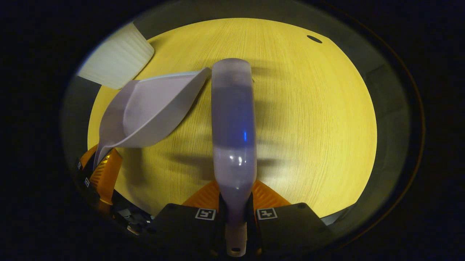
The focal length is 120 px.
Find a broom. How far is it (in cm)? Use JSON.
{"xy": [232, 123], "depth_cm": 9.5}
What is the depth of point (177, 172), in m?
0.142
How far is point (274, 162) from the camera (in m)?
0.128
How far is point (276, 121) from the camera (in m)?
0.131
